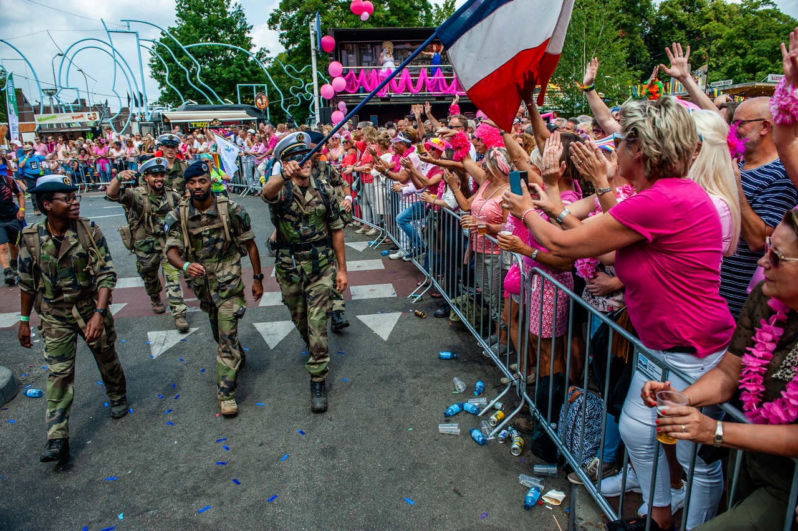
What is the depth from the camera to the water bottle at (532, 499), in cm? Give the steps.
Opposite edges: (535, 486), (528, 509)
Physical span parallel to the image plane ≈ 14.6 cm
Span in pixels = √((535 − 528)² + (509 − 486)²) = 24 px
Focal length ≈ 520 px
Distance from the camera = focal length × physical span / span in pixels = 520 × 14.6 / 24 = 316.3 cm
